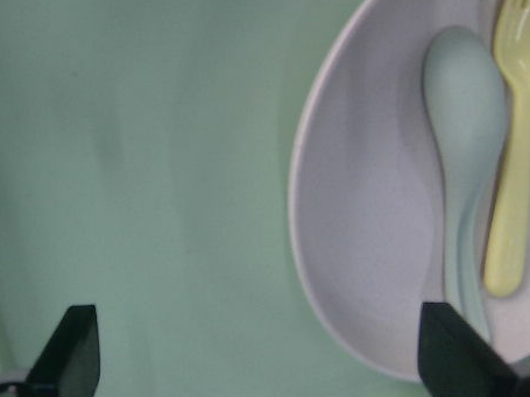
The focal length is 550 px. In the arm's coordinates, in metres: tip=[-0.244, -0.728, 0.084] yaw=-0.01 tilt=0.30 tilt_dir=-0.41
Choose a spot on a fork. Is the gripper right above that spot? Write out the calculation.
Fork: pixel (523, 15)
Where the gripper would land: (208, 240)
Gap right in the picture ~ 0.132 m
Gap up in the picture ~ 0.081 m
Picture right, in the arm's axes = (cos(yaw), sin(yaw)) = (cos(-0.01), sin(-0.01)) = (1.000, -0.010)
Picture up, in the arm's axes = (-sin(yaw), cos(yaw)) = (0.010, 1.000)
Move = gap right * picture right + gap up * picture up = 0.132 * (1.000, -0.010) + 0.081 * (0.010, 1.000) = (0.133, 0.080) m
Goal = tip + move = (-0.244, -0.728) + (0.133, 0.080) = (-0.111, -0.648) m
Length of the move = sqrt(0.133**2 + 0.080**2) = 0.155 m
Lined up (within 0.02 m)? 0.155 >= 0.02, so no
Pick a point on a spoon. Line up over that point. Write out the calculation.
Spoon: pixel (463, 84)
Where the gripper would land: (208, 240)
Gap right in the picture ~ 0.100 m
Gap up in the picture ~ 0.056 m
Picture right, in the arm's axes = (cos(yaw), sin(yaw)) = (cos(-0.01), sin(-0.01)) = (1.000, -0.010)
Picture up, in the arm's axes = (-sin(yaw), cos(yaw)) = (0.010, 1.000)
Move = gap right * picture right + gap up * picture up = 0.100 * (1.000, -0.010) + 0.056 * (0.010, 1.000) = (0.101, 0.055) m
Goal = tip + move = (-0.244, -0.728) + (0.101, 0.055) = (-0.143, -0.673) m
Length of the move = sqrt(0.101**2 + 0.055**2) = 0.115 m
Already lined up (within 0.02 m)? 0.115 >= 0.02, so no
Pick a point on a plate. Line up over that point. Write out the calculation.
Plate: pixel (365, 177)
Where the gripper would land: (208, 240)
Gap right in the picture ~ 0.067 m
Gap up in the picture ~ 0.020 m
Picture right, in the arm's axes = (cos(yaw), sin(yaw)) = (cos(-0.01), sin(-0.01)) = (1.000, -0.010)
Picture up, in the arm's axes = (-sin(yaw), cos(yaw)) = (0.010, 1.000)
Move = gap right * picture right + gap up * picture up = 0.067 * (1.000, -0.010) + 0.020 * (0.010, 1.000) = (0.067, 0.019) m
Goal = tip + move = (-0.244, -0.728) + (0.067, 0.019) = (-0.177, -0.709) m
Length of the move = sqrt(0.067**2 + 0.019**2) = 0.070 m
Already lined up (within 0.02 m)? 0.070 >= 0.02, so no
